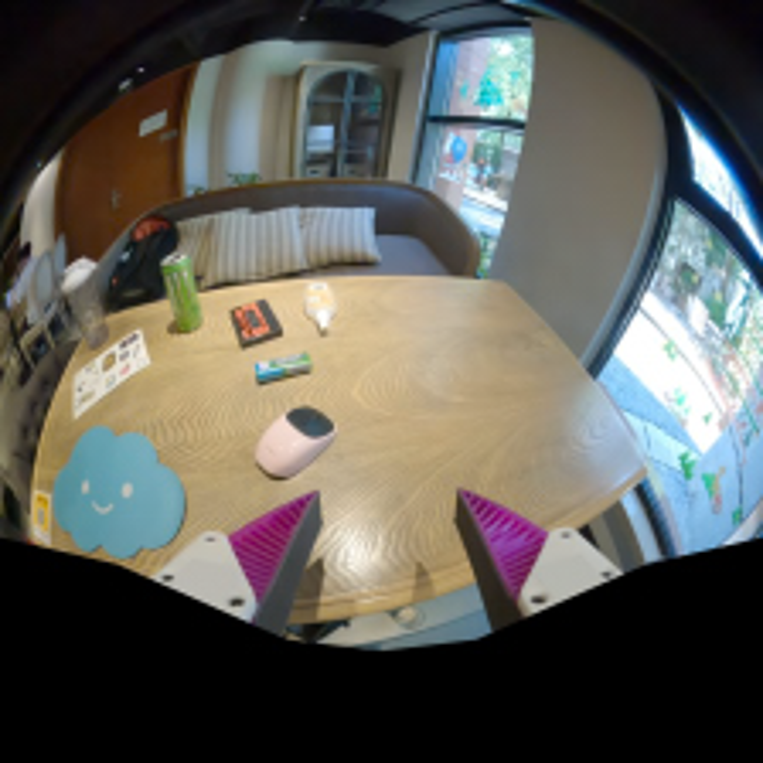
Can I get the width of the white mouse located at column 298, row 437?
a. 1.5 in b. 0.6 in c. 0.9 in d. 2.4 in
d. 2.4 in
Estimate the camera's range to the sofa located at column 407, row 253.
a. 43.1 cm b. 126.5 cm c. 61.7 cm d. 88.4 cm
b. 126.5 cm
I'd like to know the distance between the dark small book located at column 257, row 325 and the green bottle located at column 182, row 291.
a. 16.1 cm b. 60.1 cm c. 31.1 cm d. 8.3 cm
a. 16.1 cm
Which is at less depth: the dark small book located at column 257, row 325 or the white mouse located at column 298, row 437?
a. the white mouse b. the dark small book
a. the white mouse
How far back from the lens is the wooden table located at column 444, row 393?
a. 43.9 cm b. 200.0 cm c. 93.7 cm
a. 43.9 cm
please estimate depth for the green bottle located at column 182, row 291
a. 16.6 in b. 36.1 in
a. 16.6 in
